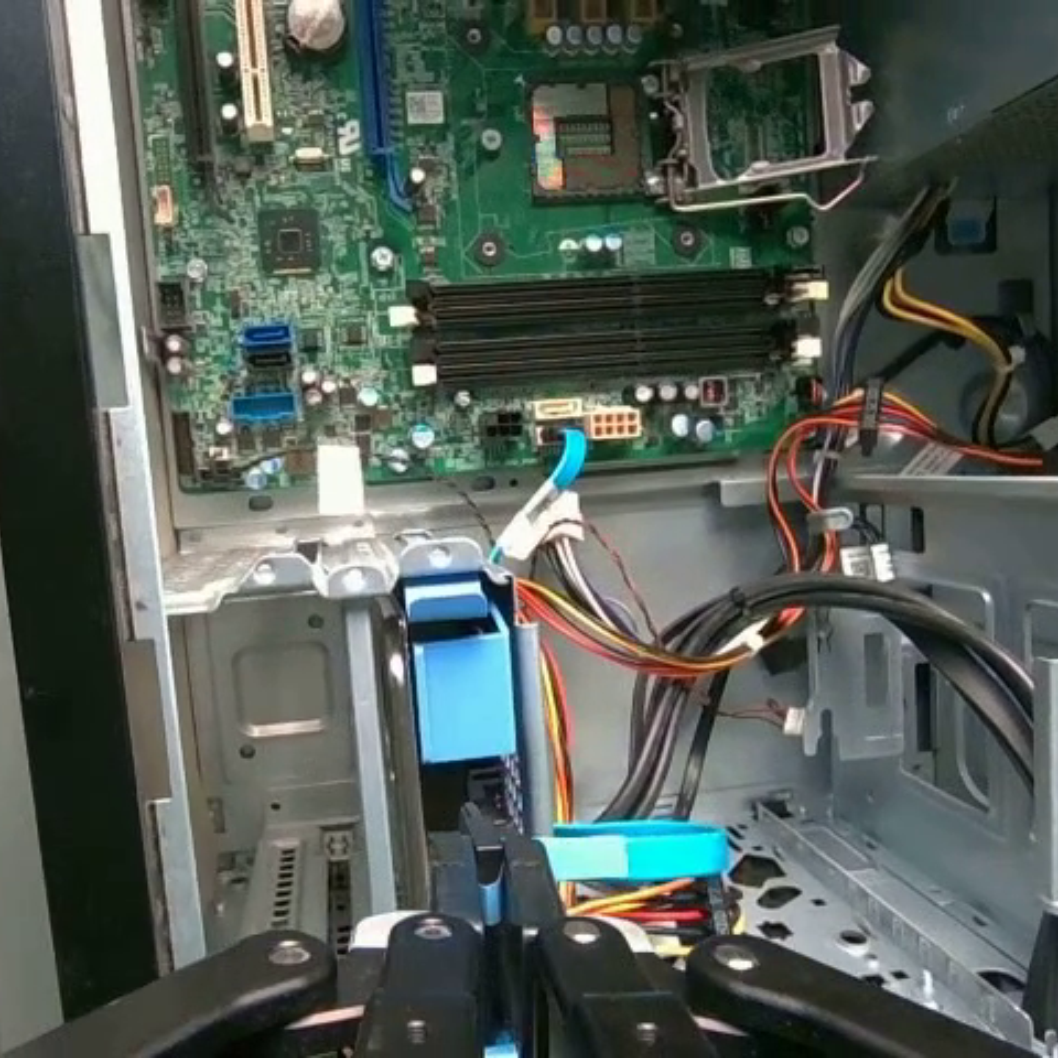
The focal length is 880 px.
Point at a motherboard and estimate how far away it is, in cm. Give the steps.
Position in the image: (461, 230)
Edge pixels: (153, 246), (811, 218)
Size in pixels = √((811 - 153)² + (246 - 218)²) = 659 px
Real size ≈ 24.7 cm
Depth = focal length · real size / size in pixels = 880 · 24.7 / 659 = 33.0 cm
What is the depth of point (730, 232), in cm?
33.1
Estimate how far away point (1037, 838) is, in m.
0.20
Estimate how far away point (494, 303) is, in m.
0.32
